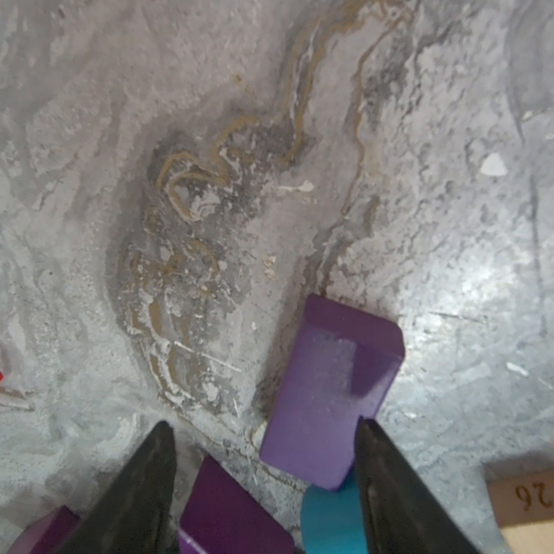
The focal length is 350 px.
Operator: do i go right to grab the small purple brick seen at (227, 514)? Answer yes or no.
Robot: no
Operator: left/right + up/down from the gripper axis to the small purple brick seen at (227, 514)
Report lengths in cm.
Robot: left 1.8 cm; down 7.1 cm
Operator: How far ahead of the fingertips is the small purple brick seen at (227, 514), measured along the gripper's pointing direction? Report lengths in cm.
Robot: 2.0 cm
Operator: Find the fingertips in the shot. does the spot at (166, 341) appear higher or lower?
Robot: higher
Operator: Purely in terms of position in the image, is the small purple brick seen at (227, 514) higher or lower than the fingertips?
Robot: lower
